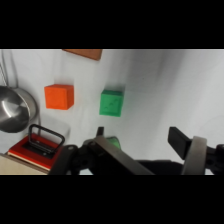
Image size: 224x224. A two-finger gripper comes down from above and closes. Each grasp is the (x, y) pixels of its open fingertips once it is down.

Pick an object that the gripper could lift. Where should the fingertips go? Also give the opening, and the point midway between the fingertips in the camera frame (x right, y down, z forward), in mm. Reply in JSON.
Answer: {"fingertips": [[97, 100], [125, 103]], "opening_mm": 75, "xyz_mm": [-3, -30, 323]}

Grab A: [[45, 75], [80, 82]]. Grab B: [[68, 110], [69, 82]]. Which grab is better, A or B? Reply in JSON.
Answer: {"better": "B", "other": "misses"}

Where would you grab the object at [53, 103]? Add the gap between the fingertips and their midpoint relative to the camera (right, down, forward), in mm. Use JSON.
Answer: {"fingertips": [[62, 80], [66, 112]], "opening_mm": 87, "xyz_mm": [-129, -46, 328]}

